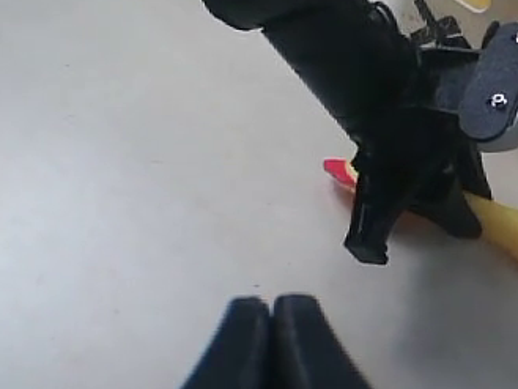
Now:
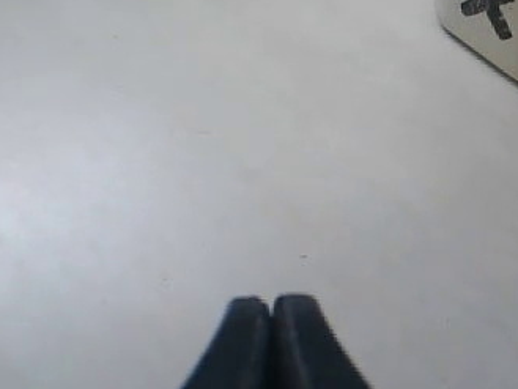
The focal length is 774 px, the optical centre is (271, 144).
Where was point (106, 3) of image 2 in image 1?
[59, 33]
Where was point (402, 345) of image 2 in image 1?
hidden
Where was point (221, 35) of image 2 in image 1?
[175, 65]
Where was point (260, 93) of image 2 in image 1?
[214, 123]
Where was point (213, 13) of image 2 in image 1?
[167, 43]
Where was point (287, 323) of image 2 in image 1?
on the gripper
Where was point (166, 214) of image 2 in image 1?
[118, 246]
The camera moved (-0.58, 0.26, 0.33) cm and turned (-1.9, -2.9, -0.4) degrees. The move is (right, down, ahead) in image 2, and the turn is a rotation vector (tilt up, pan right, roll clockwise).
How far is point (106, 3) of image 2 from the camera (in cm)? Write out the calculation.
Match in image 1: (59, 33)
Lens distortion: small
With the camera's turn undone = (59, 33) rotated by (1.9, 2.9, 0.4) degrees = (100, 7)
Parallax in x = 100 − 106 = -6 px, too small to triangulate
Estimated depth ≈ 67.1 cm
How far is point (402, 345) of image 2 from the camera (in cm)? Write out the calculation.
Match in image 1: hidden, so can't triangulate
Estimated depth ≈ 44.3 cm
